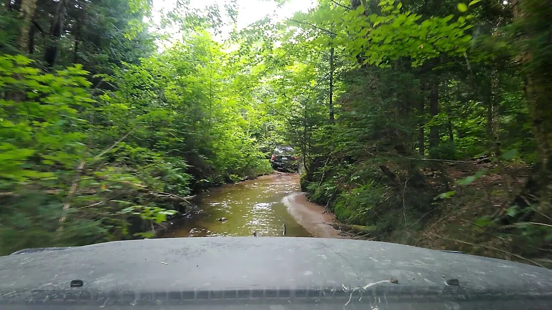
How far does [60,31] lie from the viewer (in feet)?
24.1

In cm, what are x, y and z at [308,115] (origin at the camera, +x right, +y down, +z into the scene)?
(120, -145, 1250)

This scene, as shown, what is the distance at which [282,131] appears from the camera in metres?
14.7

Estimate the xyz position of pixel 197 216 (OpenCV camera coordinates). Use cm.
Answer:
(-248, 196, 1071)

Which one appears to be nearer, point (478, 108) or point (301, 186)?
point (478, 108)

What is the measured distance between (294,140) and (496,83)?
8.87 m

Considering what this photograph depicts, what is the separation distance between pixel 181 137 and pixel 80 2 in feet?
15.5

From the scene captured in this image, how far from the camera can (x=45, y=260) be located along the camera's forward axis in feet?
6.81

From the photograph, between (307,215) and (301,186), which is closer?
(307,215)

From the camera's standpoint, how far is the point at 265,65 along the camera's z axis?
33.9 feet

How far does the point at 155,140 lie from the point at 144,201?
12.1ft

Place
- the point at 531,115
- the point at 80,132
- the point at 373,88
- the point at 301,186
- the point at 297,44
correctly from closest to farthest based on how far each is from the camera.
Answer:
1. the point at 531,115
2. the point at 80,132
3. the point at 373,88
4. the point at 297,44
5. the point at 301,186

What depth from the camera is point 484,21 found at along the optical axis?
15.6 feet

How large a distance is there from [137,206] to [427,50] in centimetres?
477

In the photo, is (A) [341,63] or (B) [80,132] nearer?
(B) [80,132]

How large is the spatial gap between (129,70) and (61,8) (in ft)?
8.59

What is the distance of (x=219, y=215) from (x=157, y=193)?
543 cm

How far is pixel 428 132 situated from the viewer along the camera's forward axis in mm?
6746

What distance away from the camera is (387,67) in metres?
6.64

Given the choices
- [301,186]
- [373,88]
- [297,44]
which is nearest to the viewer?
[373,88]

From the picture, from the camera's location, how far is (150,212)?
4.76 meters

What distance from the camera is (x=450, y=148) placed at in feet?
19.0

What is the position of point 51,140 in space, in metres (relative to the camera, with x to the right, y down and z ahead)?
(-2.58, -0.17, 3.88)
